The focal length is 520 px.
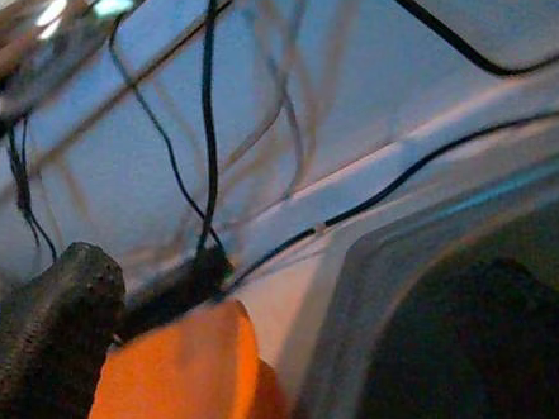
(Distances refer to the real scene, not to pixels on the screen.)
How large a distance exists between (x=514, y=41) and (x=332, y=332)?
0.225 metres

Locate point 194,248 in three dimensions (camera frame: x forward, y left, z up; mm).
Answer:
(500, 86, -39)

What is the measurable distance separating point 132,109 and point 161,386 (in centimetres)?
25.9

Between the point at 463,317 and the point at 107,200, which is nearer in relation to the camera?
the point at 463,317

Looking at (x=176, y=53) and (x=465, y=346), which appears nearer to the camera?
(x=465, y=346)

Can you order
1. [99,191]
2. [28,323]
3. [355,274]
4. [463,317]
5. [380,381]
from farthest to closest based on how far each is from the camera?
[99,191], [355,274], [380,381], [463,317], [28,323]

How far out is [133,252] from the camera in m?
0.533

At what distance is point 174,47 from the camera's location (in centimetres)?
40.4

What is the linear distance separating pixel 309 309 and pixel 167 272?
0.222 meters

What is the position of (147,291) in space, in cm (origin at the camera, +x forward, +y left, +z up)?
(51.6, 13.8, -8.5)

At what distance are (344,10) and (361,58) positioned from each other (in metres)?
0.036

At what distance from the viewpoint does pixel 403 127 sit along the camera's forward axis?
40.1 centimetres

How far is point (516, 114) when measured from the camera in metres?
0.357

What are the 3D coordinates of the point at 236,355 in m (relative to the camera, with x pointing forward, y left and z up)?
(0.212, 0.019, -0.062)

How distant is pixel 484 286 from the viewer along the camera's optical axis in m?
0.091

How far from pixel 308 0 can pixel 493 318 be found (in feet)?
1.040

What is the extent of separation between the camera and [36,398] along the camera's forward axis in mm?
65

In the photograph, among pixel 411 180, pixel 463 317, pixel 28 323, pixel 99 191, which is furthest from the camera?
pixel 99 191

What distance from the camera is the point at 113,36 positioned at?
0.415 metres

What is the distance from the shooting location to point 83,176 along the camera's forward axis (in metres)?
0.499

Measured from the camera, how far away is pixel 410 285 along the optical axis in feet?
1.001

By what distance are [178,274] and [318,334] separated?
228 millimetres
